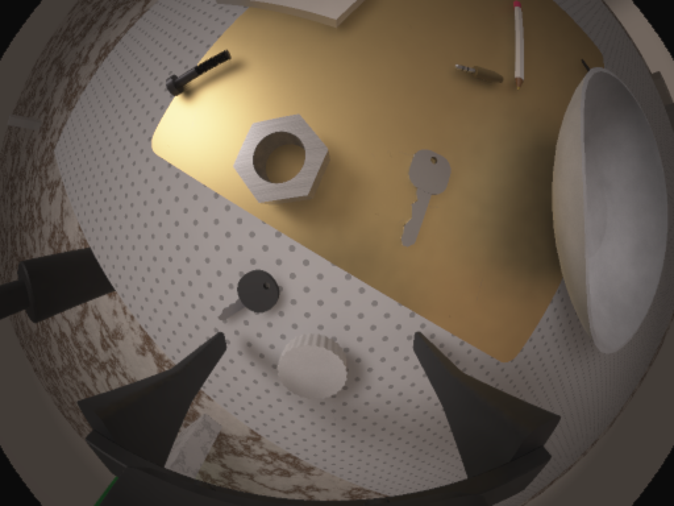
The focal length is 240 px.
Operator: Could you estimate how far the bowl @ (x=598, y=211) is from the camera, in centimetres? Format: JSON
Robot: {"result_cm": 11.3}
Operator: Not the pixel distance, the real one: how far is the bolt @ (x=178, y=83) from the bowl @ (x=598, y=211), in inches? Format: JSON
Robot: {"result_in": 12.7}
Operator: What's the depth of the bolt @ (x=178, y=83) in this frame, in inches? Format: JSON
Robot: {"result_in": 4.0}
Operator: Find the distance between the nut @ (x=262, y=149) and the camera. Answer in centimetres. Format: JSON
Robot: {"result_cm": 10.6}
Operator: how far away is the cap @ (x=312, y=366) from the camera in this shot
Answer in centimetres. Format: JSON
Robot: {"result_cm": 12.1}
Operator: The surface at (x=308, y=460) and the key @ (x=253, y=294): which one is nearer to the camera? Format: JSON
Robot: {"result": "key @ (x=253, y=294)"}
